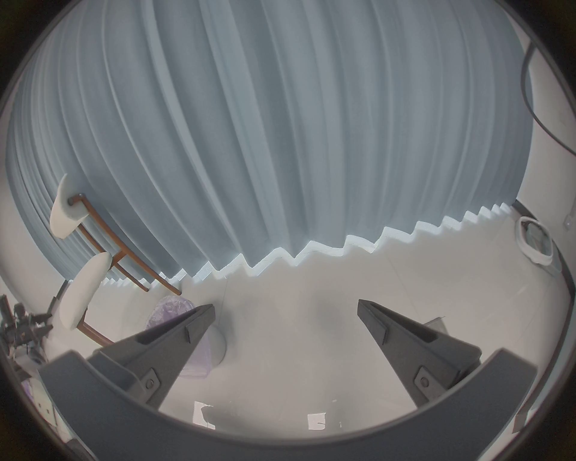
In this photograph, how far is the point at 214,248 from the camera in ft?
2.303

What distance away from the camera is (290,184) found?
1.744 feet

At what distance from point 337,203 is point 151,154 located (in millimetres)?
682

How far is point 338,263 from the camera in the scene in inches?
27.41

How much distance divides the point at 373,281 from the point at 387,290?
0.066 m

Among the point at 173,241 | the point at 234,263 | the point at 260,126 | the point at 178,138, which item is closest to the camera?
the point at 260,126

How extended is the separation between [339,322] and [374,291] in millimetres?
194

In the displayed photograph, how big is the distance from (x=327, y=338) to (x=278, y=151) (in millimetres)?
639

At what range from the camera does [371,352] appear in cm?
39.1

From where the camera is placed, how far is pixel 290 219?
0.606 metres

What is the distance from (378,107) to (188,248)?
0.993m

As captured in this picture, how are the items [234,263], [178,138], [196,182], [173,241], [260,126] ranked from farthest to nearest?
[234,263]
[173,241]
[196,182]
[178,138]
[260,126]

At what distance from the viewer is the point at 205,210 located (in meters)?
0.609

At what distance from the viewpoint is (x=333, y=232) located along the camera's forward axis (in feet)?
2.232

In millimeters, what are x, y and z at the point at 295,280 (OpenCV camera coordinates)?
(38, 225, 681)

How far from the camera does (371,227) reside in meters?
0.667

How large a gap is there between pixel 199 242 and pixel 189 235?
5.8 centimetres

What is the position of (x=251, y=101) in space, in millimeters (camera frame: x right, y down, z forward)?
(-92, -333, 326)

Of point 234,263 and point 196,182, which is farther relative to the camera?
point 234,263

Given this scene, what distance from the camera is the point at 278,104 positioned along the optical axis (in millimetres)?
370

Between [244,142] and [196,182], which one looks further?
[196,182]

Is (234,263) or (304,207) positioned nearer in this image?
(304,207)

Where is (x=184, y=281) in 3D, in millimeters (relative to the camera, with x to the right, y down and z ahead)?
(-620, 304, 801)
